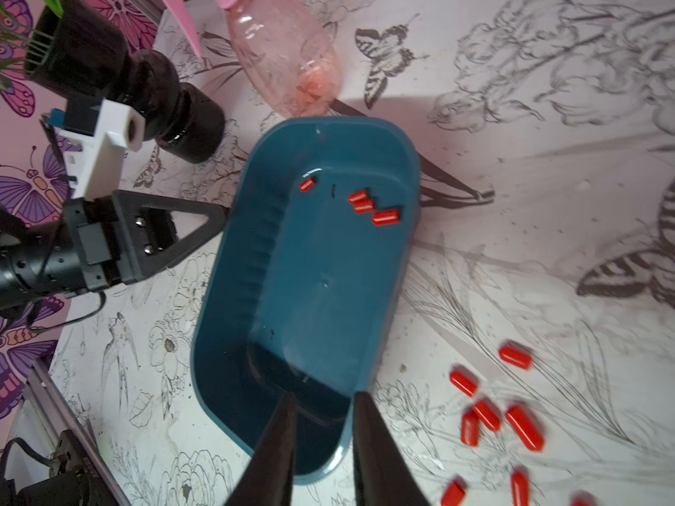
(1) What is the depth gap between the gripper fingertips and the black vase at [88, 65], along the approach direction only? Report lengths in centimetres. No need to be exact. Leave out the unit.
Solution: 25
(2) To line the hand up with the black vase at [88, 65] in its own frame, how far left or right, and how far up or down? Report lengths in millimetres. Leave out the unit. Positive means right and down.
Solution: (-230, -112)
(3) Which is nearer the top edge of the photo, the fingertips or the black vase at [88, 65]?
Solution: the black vase at [88, 65]
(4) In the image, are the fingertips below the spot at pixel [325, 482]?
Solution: no
